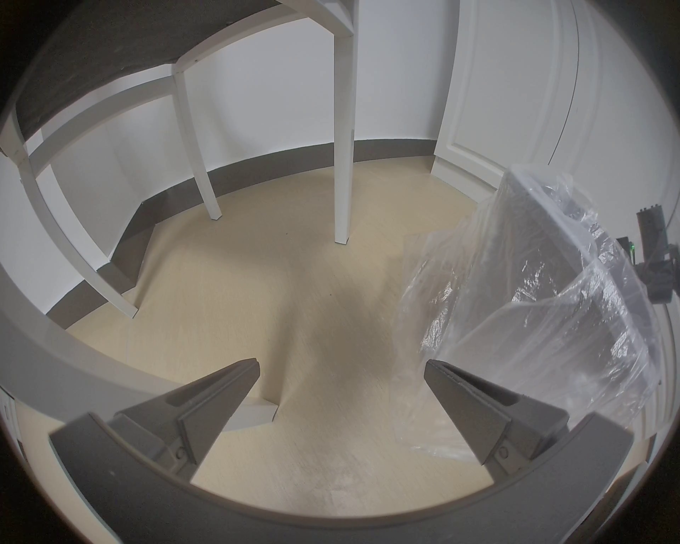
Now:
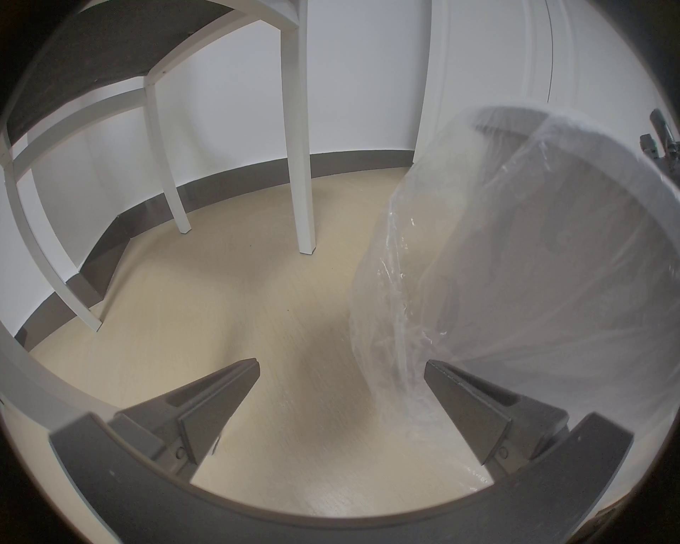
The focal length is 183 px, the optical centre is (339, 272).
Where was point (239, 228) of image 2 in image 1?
[273, 215]
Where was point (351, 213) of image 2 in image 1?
[378, 204]
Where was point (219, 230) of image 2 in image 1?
[252, 216]
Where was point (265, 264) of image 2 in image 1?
[304, 252]
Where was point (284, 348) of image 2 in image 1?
[330, 327]
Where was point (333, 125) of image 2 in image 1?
[359, 114]
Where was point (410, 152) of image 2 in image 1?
[431, 141]
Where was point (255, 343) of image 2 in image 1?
[304, 323]
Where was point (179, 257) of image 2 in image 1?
[215, 243]
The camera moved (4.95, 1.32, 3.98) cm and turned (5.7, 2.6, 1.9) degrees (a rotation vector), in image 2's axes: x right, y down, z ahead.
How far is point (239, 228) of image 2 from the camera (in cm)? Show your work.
Same point in image 1: (273, 215)
Lens distortion: too large to triangulate
Depth ≈ 41.3 cm
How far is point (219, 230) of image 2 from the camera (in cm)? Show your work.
Same point in image 1: (252, 216)
Lens distortion: too large to triangulate
Depth ≈ 40.9 cm
